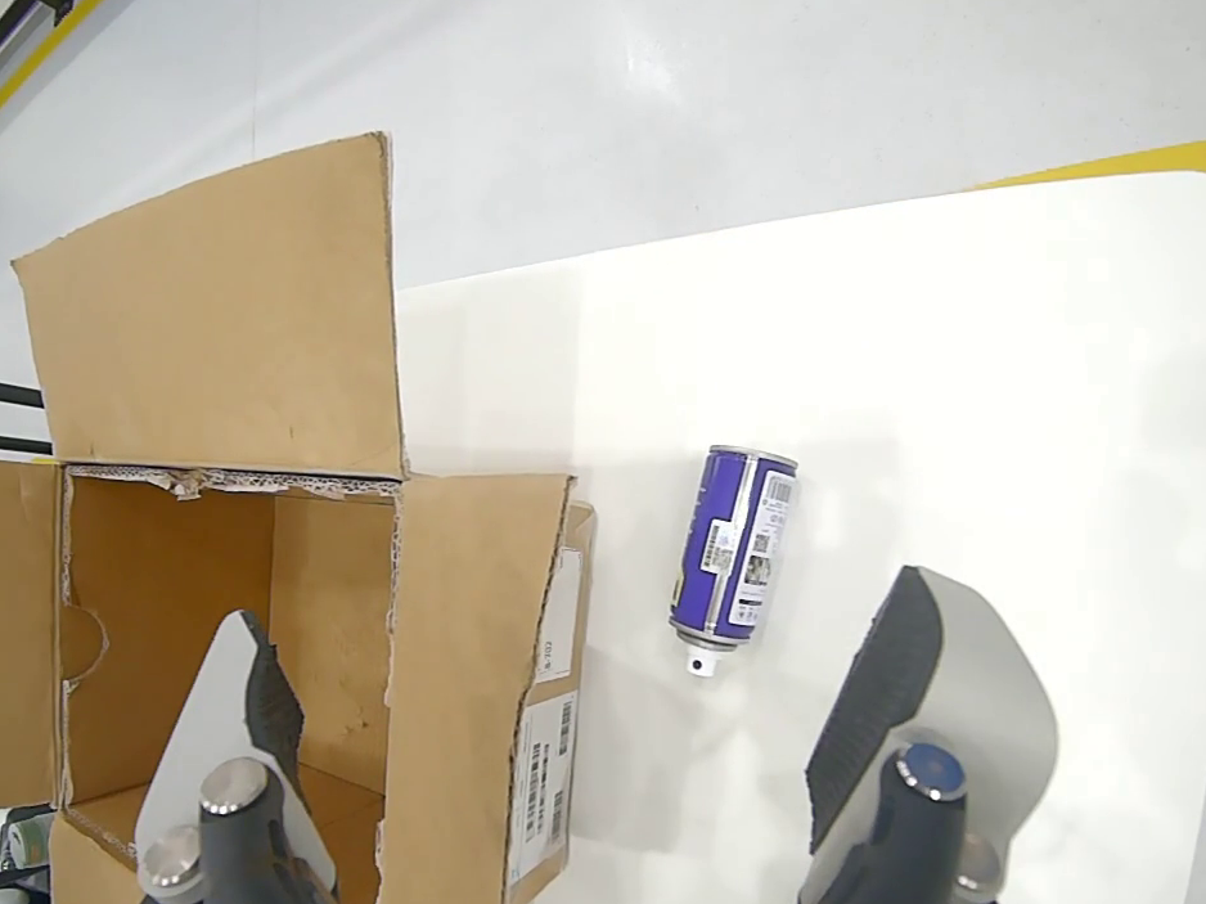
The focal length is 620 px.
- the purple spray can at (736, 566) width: 2 in
